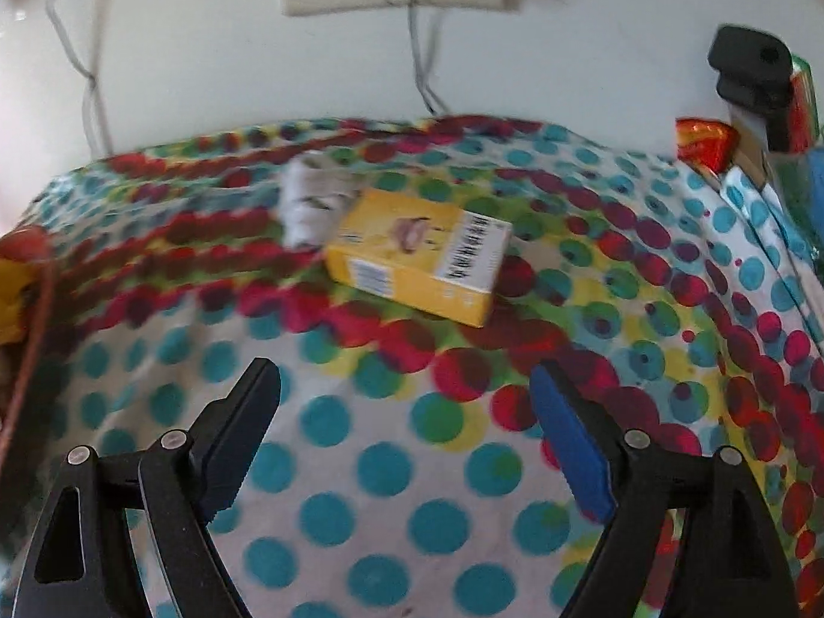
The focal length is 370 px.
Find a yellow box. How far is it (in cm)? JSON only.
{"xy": [430, 256], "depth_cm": 17.6}
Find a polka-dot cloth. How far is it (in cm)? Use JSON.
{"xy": [404, 500], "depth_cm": 12.9}
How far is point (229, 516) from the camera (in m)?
0.121
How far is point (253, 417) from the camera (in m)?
0.085
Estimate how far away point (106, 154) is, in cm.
33.5
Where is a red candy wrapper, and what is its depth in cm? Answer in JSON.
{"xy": [704, 142], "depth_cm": 26.2}
